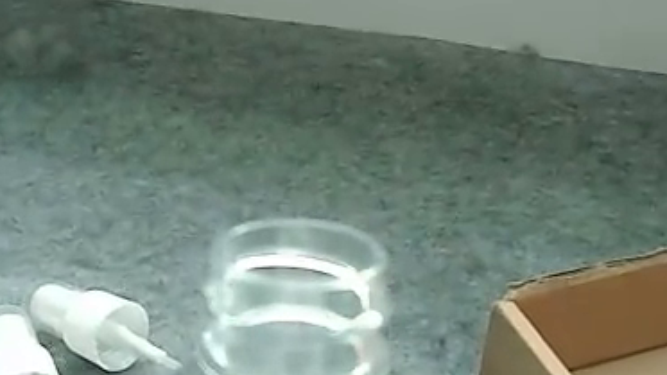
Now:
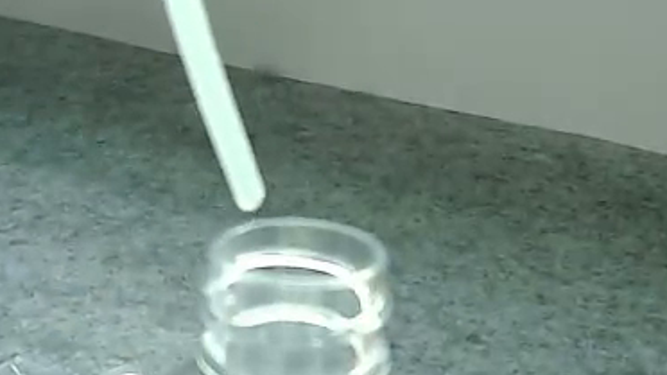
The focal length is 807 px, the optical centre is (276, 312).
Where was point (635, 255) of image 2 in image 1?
[472, 151]
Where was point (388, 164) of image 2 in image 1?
[227, 82]
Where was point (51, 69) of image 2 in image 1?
out of view
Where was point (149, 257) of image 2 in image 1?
out of view
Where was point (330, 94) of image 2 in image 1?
[164, 14]
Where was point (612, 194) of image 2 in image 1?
[448, 94]
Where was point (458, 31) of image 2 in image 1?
out of view
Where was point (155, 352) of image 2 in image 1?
out of view
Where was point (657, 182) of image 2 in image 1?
[490, 77]
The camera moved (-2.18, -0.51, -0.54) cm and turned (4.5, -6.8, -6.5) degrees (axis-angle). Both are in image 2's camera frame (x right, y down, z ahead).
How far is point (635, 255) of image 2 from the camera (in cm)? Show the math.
Match in image 1: (472, 151)
Lens distortion: small
Without the rotation = (472, 151) rotated by (-4.5, 6.8, 6.5) degrees = (588, 240)
Disparity in x = 588 - 635 = -47 px
Pixels from centre = 588 - 276 = 312 px
Depth = (focal length * move right - pixels from centre * move ahead) / disparity = (807 * (-2.18) - 312 * (-0.54)) / (-47) = (-1759.26 - (-168.48)) / (-47) = -1590.78 / (-47) = 33.8 cm
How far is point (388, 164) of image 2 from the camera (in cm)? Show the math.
Match in image 1: (227, 82)
Lens distortion: small
Without the rotation = (227, 82) rotated by (-4.5, 6.8, 6.5) degrees = (345, 150)
Disparity in x = 345 - 388 = -43 px
Pixels from centre = 345 - 276 = 69 px
Depth = (focal length * move right - pixels from centre * move ahead) / disparity = (807 * (-2.18) - 69 * (-0.54)) / (-43) = (-1759.26 - (-37.26)) / (-43) = -1722 / (-43) = 40.0 cm
